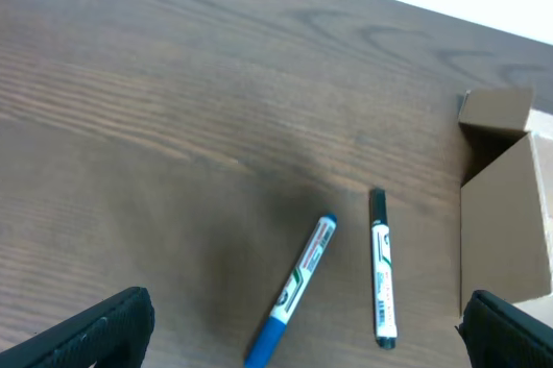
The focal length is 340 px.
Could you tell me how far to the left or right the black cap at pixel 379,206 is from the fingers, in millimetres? 69 mm right
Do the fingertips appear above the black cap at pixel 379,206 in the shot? no
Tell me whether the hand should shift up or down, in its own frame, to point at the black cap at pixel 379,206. down
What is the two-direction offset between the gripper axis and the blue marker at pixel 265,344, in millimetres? 29 mm left, then 137 mm down
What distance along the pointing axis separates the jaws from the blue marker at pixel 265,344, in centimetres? 9.9 cm
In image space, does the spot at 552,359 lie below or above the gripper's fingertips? below
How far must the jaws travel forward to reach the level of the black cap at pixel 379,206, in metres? 0.207 m
